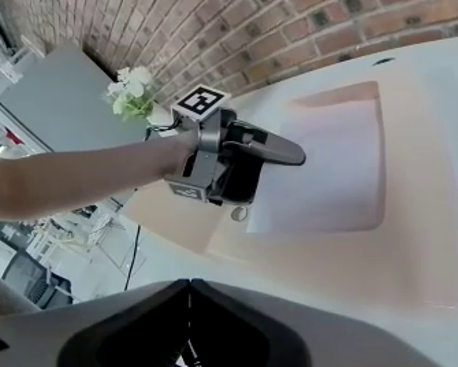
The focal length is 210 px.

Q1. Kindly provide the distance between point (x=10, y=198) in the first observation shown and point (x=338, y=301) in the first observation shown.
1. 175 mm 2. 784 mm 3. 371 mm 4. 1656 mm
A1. 3. 371 mm

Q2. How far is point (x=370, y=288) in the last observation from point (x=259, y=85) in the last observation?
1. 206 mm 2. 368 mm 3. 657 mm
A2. 3. 657 mm

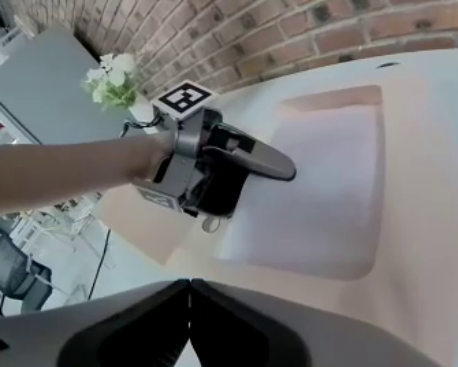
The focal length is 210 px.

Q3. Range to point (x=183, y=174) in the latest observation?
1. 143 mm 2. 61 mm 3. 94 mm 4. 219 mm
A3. 4. 219 mm

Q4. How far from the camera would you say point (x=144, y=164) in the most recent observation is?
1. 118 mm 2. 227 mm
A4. 2. 227 mm

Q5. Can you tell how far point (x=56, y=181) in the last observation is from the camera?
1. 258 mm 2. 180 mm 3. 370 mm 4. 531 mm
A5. 2. 180 mm

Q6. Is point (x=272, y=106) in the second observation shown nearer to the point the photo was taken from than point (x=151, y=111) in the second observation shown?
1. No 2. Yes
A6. 2. Yes

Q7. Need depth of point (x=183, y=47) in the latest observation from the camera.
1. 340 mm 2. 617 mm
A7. 2. 617 mm

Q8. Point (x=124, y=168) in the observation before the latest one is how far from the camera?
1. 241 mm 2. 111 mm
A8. 1. 241 mm

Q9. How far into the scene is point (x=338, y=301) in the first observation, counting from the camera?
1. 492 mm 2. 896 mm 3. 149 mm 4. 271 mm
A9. 3. 149 mm

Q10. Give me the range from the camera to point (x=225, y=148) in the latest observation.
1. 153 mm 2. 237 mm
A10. 2. 237 mm

